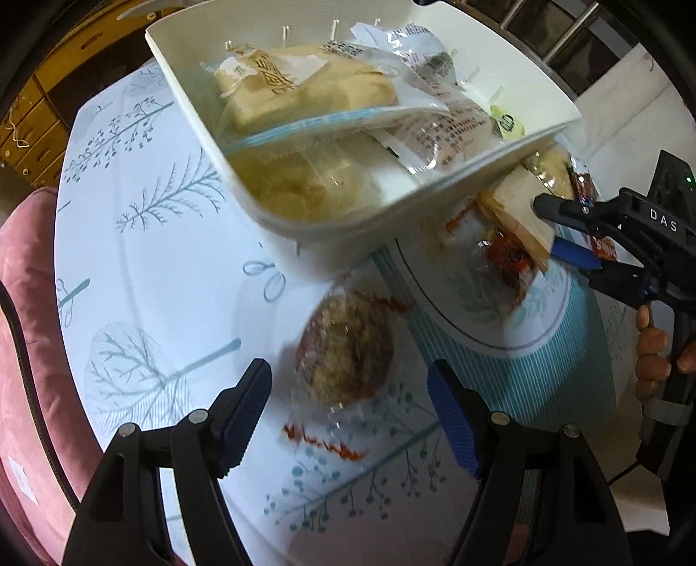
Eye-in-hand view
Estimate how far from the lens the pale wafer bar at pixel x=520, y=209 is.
Roughly 136 millimetres.
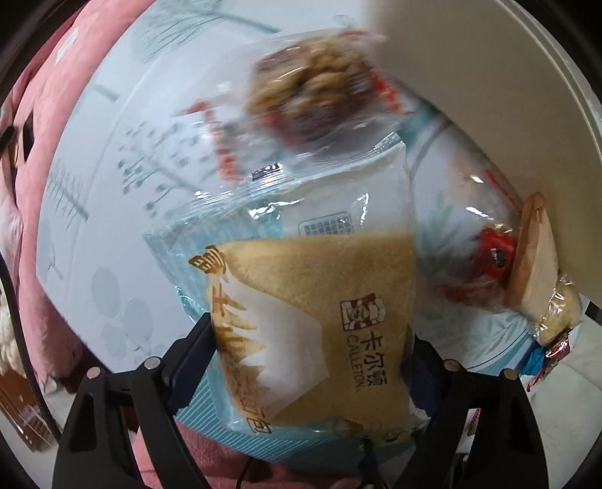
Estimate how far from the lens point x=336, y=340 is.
Roughly 67 millimetres.
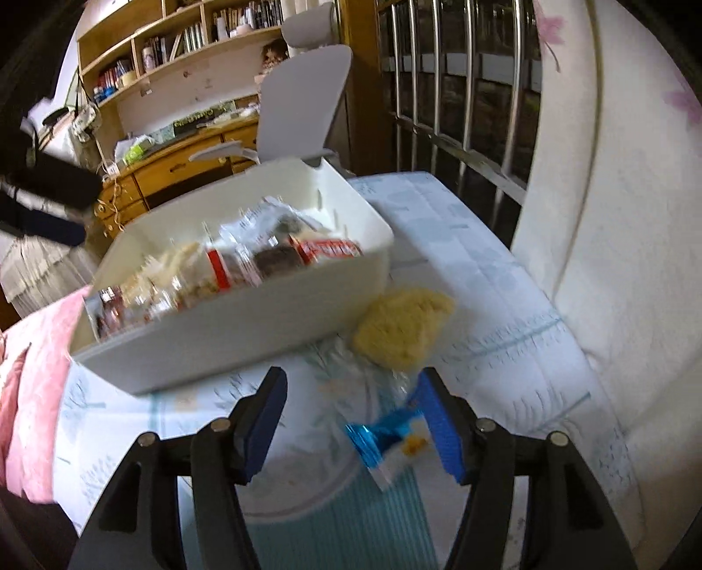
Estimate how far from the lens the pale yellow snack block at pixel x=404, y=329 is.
Roughly 206 millimetres.
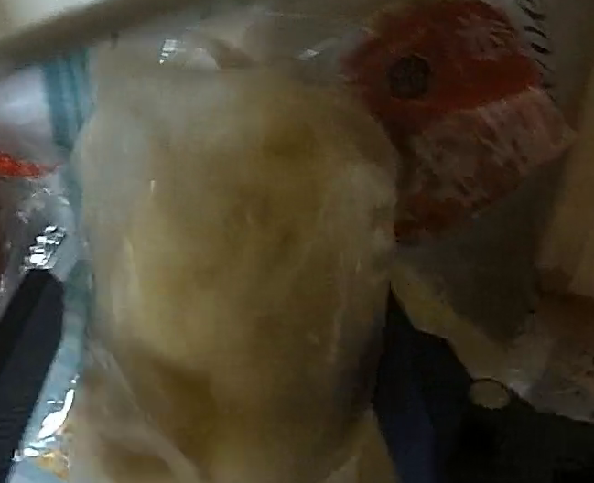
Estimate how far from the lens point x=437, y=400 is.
Roughly 84 millimetres.
